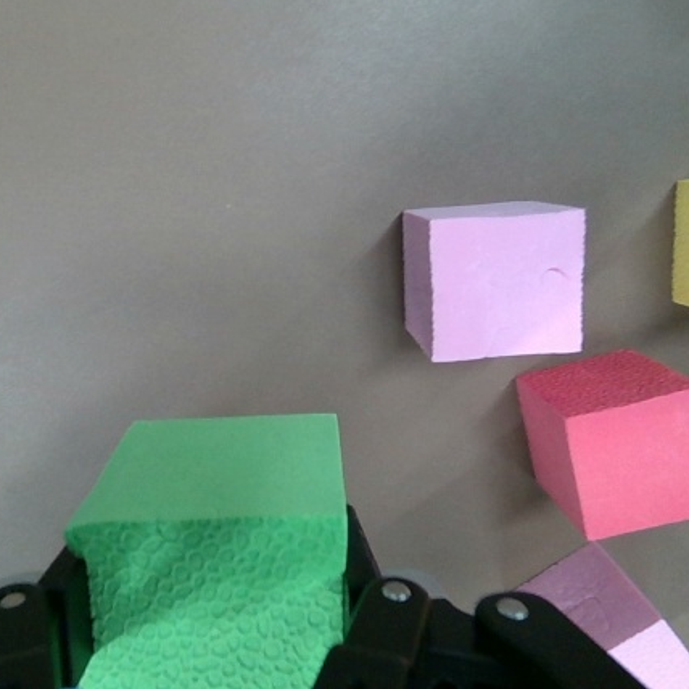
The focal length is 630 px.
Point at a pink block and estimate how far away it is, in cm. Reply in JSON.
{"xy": [493, 271], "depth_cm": 25.5}
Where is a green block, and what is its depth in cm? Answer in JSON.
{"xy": [211, 528], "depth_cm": 12.9}
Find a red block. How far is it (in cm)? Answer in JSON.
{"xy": [618, 424], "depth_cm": 26.9}
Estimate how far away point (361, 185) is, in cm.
30.5
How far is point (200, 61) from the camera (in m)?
0.294
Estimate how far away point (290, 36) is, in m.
0.291
